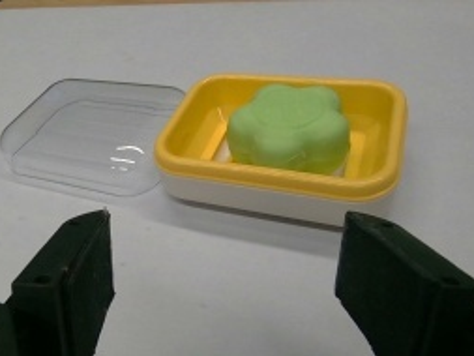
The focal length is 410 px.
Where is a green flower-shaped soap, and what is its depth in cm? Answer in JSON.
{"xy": [287, 128], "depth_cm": 20.5}
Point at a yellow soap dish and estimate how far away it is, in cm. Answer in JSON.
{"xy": [281, 184], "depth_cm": 20.0}
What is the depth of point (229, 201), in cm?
22.2
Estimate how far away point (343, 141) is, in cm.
20.5
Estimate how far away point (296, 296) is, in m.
0.19
